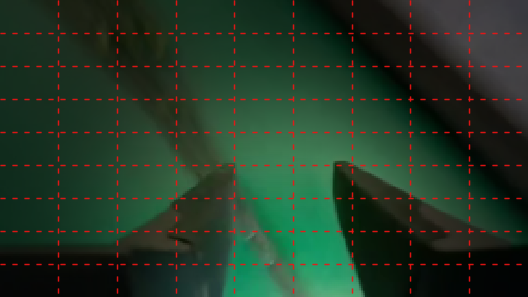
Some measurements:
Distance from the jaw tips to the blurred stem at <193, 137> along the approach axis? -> The blurred stem at <193, 137> is 24 mm ahead.
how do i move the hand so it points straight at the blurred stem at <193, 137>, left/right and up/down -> Slide 33 mm to the left and 5 mm up.
